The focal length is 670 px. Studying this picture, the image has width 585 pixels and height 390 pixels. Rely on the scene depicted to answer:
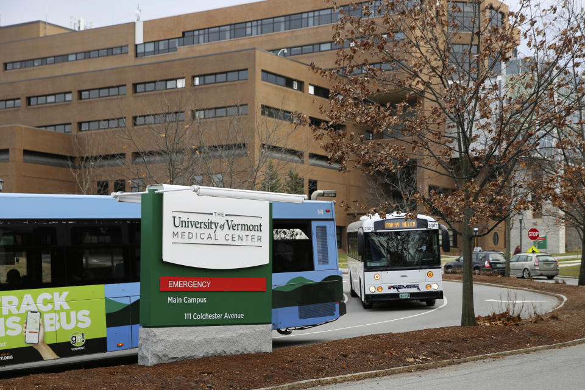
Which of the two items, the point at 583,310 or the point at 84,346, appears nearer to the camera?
the point at 84,346

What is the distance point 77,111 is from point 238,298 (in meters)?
54.2

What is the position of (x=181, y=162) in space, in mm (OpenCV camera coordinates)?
(-4197, -1230, 25125)

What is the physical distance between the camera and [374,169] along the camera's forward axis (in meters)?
14.0

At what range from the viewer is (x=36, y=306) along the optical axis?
10352 millimetres

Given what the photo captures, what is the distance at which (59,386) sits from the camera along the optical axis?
7973mm

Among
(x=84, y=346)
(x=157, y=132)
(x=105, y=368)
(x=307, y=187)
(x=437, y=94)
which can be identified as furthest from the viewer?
(x=307, y=187)

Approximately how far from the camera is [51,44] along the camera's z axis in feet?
260

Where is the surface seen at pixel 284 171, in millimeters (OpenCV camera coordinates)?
(-446, -1374, 39000)

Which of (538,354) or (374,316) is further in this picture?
(374,316)

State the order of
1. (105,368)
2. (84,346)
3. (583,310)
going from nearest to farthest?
(105,368) < (84,346) < (583,310)

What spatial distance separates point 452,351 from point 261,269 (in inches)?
148

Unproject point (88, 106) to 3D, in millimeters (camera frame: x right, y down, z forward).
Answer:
(-18301, -7882, 59594)

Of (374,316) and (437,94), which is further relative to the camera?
(374,316)

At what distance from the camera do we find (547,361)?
36.5 ft

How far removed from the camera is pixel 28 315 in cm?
1025

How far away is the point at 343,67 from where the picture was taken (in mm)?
15773

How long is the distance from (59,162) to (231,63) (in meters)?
18.4

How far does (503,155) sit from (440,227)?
22.9 ft

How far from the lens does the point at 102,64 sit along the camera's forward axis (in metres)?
77.1

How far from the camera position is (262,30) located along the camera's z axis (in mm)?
73875

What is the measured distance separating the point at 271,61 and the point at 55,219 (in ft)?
149

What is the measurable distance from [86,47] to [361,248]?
66856mm
